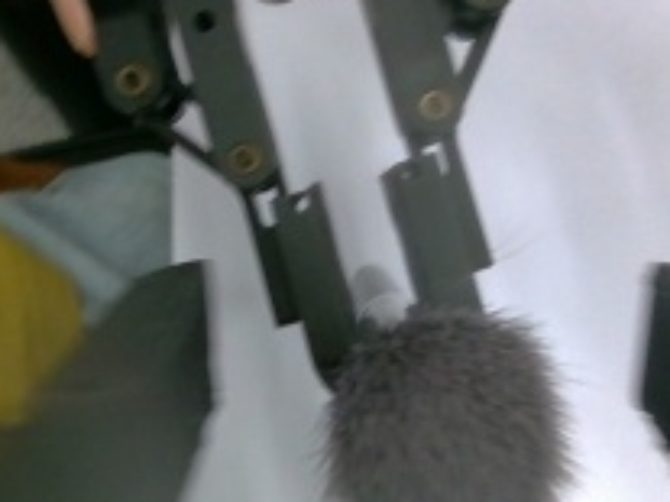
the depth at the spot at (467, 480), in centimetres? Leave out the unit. 10.8
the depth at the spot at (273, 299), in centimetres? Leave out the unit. 12.9
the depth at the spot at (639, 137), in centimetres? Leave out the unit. 24.8
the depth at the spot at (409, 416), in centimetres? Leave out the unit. 11.1
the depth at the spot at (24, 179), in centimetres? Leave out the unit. 47.1
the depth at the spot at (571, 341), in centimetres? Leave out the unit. 23.0
